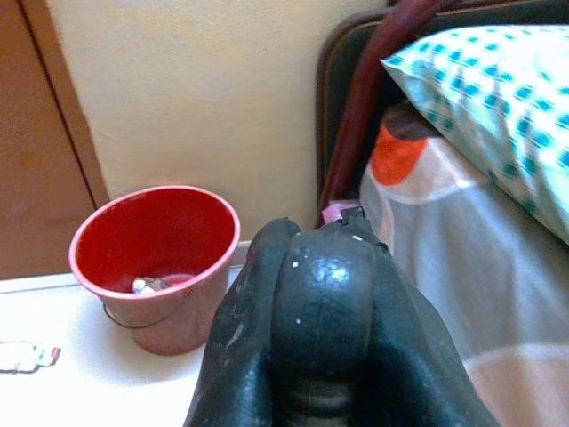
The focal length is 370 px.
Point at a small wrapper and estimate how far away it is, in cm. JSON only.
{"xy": [23, 355], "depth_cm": 74.6}
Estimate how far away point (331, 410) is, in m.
0.060
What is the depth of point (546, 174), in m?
0.322
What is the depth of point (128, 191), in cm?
76.0
